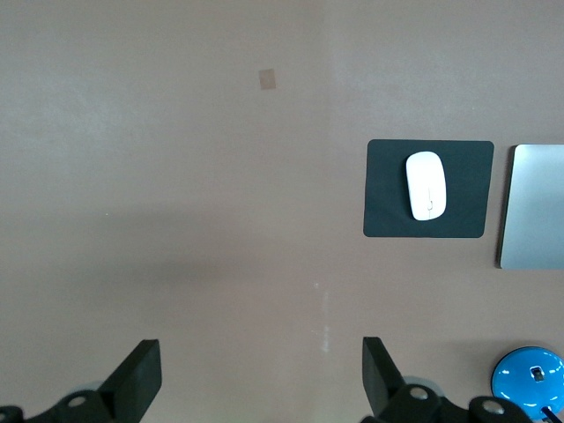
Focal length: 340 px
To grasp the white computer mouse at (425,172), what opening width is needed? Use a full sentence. From the image, the width of the white computer mouse at (425,172) is estimated at 5.6 centimetres.
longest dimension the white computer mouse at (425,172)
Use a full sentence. Judging from the image, the white computer mouse at (425,172) is about 11.1 centimetres long.
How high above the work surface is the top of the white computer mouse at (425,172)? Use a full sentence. The top of the white computer mouse at (425,172) is 1.9 centimetres above the work surface.
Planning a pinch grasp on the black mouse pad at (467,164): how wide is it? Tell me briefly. The black mouse pad at (467,164) measures 20.6 centimetres across.
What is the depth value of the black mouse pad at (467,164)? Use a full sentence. The black mouse pad at (467,164) lies at roughly 55.3 centimetres from the camera.
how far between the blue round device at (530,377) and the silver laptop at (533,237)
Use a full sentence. A straight line from the blue round device at (530,377) to the silver laptop at (533,237) would be 25.0 centimetres long.
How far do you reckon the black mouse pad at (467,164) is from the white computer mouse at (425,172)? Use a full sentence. The straight-line distance between the black mouse pad at (467,164) and the white computer mouse at (425,172) is 7.8 centimetres.
